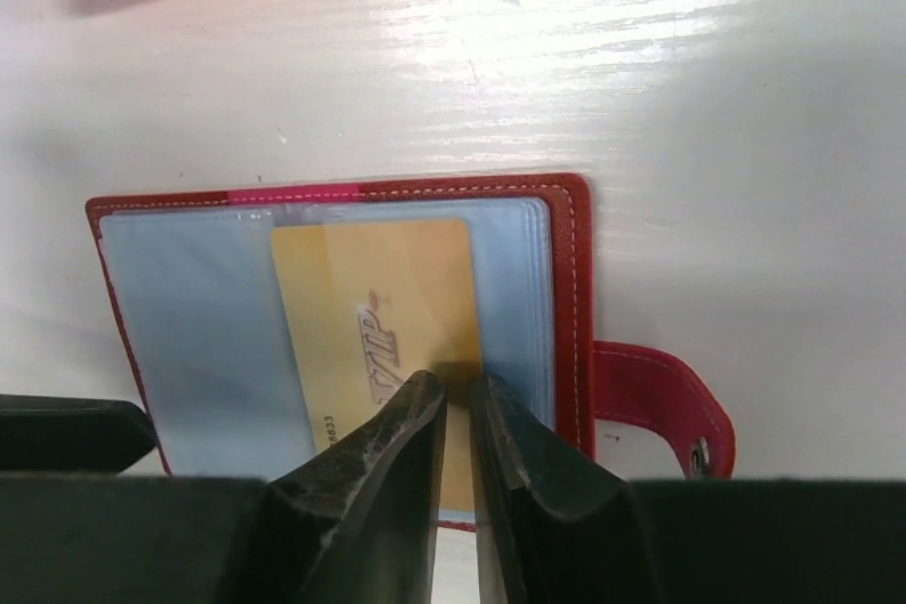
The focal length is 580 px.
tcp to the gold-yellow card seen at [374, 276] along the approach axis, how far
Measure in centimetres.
2 centimetres
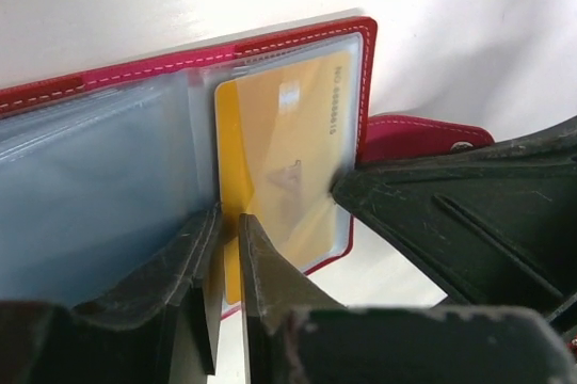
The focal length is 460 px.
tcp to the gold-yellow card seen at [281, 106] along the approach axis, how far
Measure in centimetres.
3 centimetres
